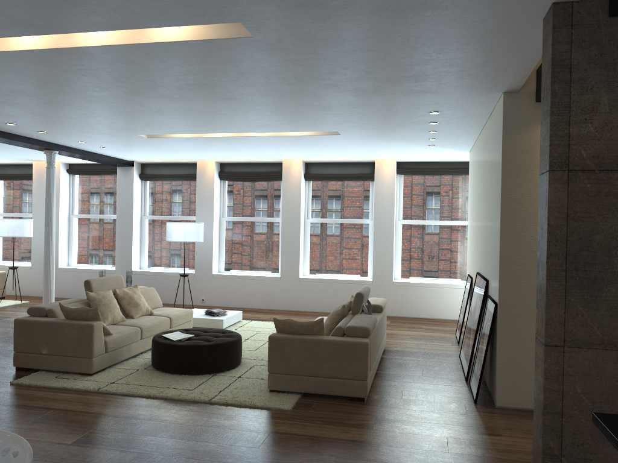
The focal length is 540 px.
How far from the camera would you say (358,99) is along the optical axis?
5.46m

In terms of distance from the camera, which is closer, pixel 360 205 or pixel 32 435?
pixel 32 435

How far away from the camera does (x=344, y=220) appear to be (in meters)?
10.8

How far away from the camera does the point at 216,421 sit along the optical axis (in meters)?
4.58

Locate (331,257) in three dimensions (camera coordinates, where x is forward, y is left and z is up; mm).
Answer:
(10837, -446, -532)

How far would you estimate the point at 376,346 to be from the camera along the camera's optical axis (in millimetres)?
5993

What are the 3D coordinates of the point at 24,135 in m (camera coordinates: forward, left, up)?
(8.26, 4.39, 1.48)

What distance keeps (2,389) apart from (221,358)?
2188 millimetres

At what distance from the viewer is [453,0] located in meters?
3.07

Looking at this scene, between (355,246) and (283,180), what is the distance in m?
1.96

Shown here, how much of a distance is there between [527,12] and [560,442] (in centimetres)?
253

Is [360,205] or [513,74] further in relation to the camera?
[360,205]

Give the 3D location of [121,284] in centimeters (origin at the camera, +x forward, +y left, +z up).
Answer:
(755, 264, -75)

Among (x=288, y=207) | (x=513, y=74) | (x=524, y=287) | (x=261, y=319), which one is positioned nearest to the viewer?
(x=513, y=74)

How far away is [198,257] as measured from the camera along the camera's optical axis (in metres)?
11.1

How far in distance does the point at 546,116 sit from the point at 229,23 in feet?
6.77

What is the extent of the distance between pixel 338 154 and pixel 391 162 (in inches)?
50.7

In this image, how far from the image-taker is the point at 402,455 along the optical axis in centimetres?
396

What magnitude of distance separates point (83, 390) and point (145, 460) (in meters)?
1.88

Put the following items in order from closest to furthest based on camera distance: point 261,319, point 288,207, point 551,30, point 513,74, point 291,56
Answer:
1. point 551,30
2. point 291,56
3. point 513,74
4. point 261,319
5. point 288,207

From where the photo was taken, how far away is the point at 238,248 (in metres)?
11.3

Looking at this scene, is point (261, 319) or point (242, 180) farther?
point (242, 180)

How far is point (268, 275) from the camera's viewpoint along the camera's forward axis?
11010 millimetres
